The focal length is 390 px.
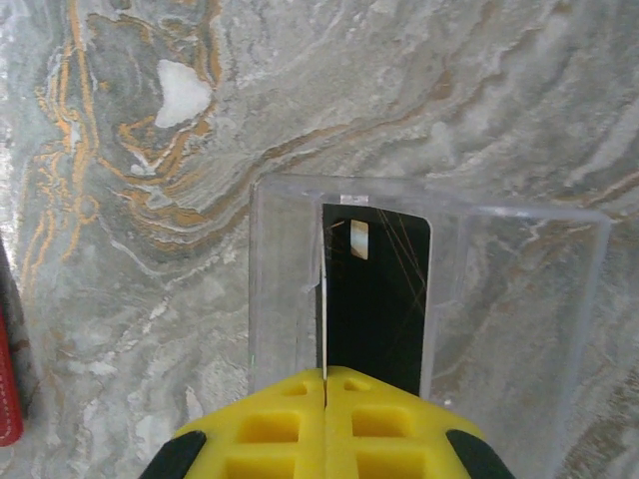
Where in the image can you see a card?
(378, 300)

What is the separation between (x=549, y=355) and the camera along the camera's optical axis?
17.1 centimetres

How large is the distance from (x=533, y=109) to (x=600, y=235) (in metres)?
0.062

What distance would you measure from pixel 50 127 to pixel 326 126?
0.299 feet

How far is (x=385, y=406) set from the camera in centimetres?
7.1

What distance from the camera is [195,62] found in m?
0.127

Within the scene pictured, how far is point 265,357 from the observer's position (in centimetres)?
15.4

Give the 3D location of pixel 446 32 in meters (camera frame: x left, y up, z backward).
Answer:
(-0.044, 0.073, -0.135)

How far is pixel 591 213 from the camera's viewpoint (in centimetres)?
15.8

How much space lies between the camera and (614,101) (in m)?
0.148

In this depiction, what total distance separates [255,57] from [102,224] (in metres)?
0.078

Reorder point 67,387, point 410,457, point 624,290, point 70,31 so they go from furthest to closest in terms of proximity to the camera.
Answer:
1. point 624,290
2. point 67,387
3. point 70,31
4. point 410,457

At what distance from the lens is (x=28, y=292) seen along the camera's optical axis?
13.7 cm

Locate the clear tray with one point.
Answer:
(284, 279)

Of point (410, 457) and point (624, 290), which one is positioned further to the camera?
point (624, 290)

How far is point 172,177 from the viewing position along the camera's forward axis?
134 millimetres

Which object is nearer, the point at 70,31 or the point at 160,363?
the point at 70,31

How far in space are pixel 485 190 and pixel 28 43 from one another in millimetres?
163

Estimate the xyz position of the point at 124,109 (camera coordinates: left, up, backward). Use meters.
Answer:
(0.065, 0.043, -0.128)
